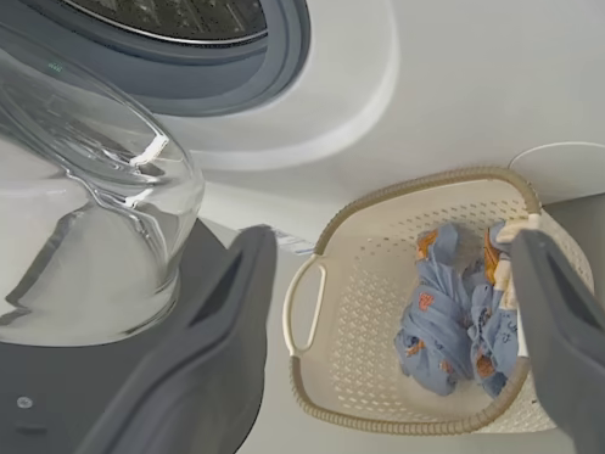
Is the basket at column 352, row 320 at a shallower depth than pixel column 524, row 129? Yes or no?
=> No.
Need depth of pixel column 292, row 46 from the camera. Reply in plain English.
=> 0.428 meters from the camera.
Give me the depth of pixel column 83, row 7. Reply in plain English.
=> Maybe 0.557 meters.
